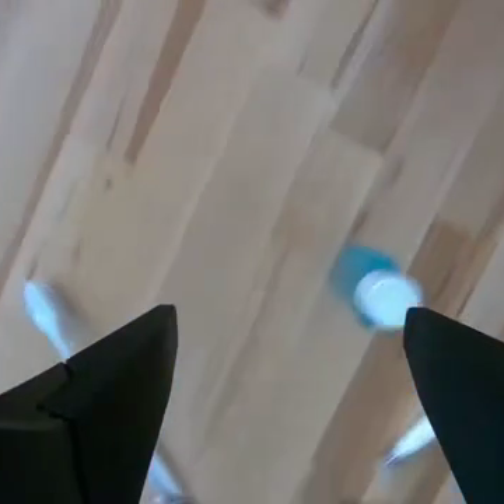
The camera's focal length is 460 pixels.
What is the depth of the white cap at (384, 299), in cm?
18.9
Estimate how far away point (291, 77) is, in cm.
26.5
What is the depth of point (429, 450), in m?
0.29
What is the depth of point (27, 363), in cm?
28.5
